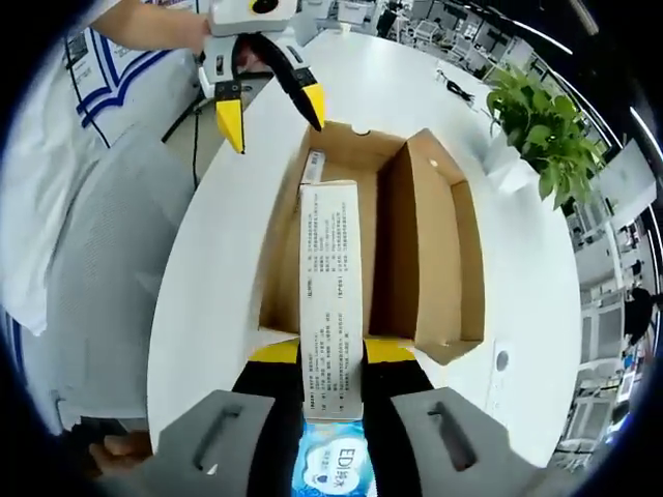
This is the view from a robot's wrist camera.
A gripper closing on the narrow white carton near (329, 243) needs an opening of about 1.0 in.
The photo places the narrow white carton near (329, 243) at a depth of 3.9 in.
